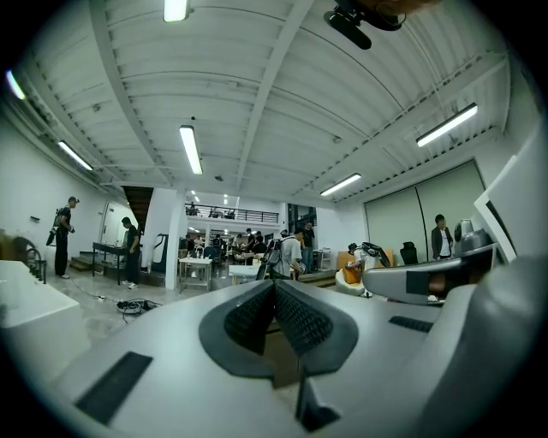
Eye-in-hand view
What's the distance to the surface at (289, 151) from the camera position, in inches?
94.3 in, roughly.

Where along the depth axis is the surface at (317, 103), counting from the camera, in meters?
Maybe 1.365 m.

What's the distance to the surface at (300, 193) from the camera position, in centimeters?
Close to 437.4 cm.

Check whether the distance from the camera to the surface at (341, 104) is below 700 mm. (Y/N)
N

